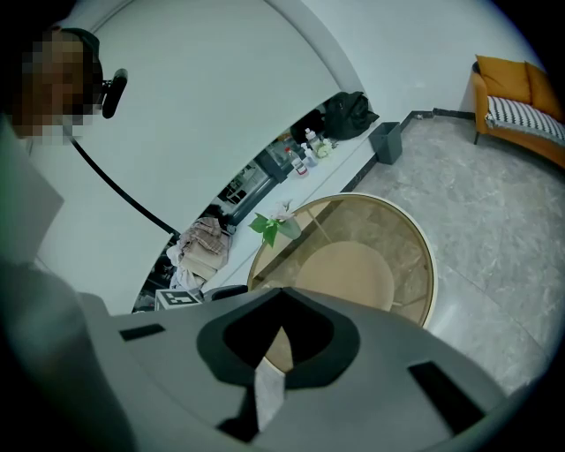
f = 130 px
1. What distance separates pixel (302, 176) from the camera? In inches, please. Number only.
32.7
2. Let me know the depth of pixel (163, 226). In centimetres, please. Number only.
75.6
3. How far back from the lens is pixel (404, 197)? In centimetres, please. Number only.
69.4
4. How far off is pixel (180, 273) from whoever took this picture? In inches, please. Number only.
30.5
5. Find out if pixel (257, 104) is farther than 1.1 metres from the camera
No
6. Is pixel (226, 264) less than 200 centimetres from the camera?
Yes
